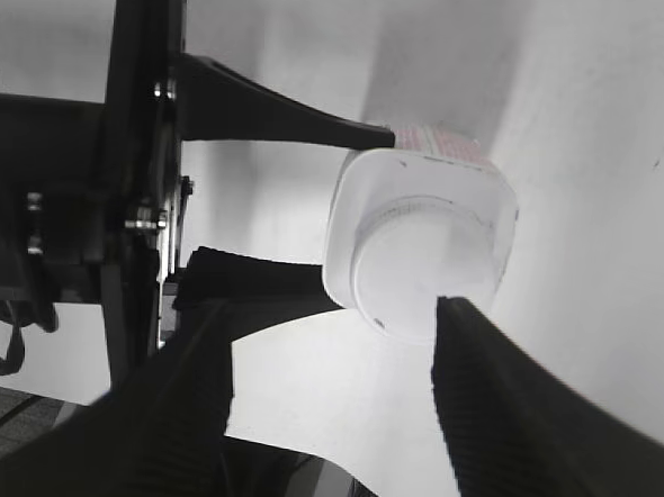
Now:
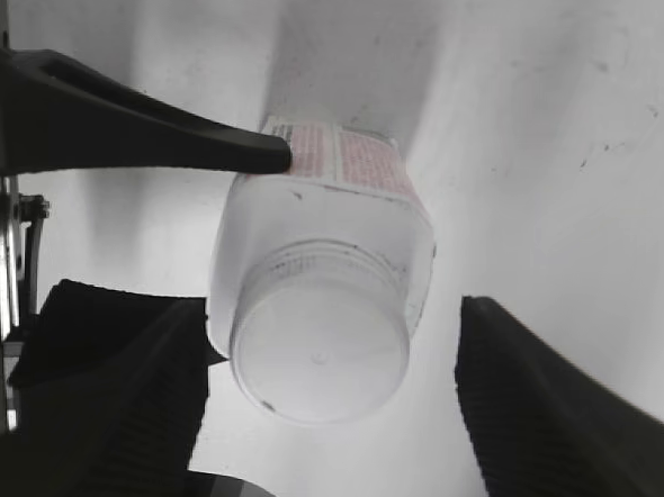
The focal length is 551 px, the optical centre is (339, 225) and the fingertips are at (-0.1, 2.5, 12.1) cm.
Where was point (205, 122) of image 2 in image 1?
[323, 113]
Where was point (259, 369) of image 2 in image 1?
[374, 291]
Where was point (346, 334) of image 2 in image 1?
[445, 263]
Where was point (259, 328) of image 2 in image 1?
[374, 258]
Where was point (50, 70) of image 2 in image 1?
[216, 66]
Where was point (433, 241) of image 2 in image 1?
[516, 205]
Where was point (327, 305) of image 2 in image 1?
[431, 237]
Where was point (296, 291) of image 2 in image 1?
[405, 228]
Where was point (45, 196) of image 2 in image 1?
[191, 177]
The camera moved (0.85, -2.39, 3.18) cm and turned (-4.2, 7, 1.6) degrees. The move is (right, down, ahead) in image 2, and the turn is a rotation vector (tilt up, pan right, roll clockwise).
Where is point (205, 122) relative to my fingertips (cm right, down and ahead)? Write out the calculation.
Match in image 1: (323, 113)
Lens distortion: small
Corrected for the turn = (323, 113) rotated by (4.2, -7, -1.6) degrees = (250, 70)
Parallax in y = 70 - 122 = -52 px
Pixels from centre = 70 - 225 = -155 px
Depth = (focal length * move down - pixels from centre * move ahead) / parallax = (551 * (-2.39) - (-155) * 3.18) / (-52) = (-1316.89 - (-492.9)) / (-52) = -823.99 / (-52) = 15.8 cm
Right of the camera = (x - centre x) * depth / focal length = (205 - 339) * 15.8 / 551 = -3.8 cm
Down from the camera = (y - centre y) * depth / focal length = (122 - 225) * 15.8 / 551 = -3.0 cm
Offset = (right, down, depth) - fingertips = (-3.8, -3.0, 15.8) - (-0.1, 2.5, 12.1) = (-3.7, -5.5, 3.7) cm
Would closing now pinch that exact spot? no
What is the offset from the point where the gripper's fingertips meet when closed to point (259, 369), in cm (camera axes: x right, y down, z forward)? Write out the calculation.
Match in image 1: (374, 291)
Lens distortion: small
Corrected for the turn = (374, 291) rotated by (4.2, -7, -1.6) degrees = (308, 250)
Parallax in y = 250 - 369 = -119 px
Pixels from centre = 250 - 225 = 25 px
Depth = (focal length * move down - pixels from centre * move ahead) / parallax = (551 * (-2.39) - 25 * 3.18) / (-119) = (-1316.89 - 79.5) / (-119) = -1396.39 / (-119) = 11.7 cm
Right of the camera = (x - centre x) * depth / focal length = (259 - 339) * 11.7 / 551 = -1.7 cm
Down from the camera = (y - centre y) * depth / focal length = (369 - 225) * 11.7 / 551 = 3.1 cm
Offset = (right, down, depth) - fingertips = (-1.7, 3.1, 11.7) - (-0.1, 2.5, 12.1) = (-1.6, 0.6, -0.4) cm
Would closing now pinch that exact spot? yes
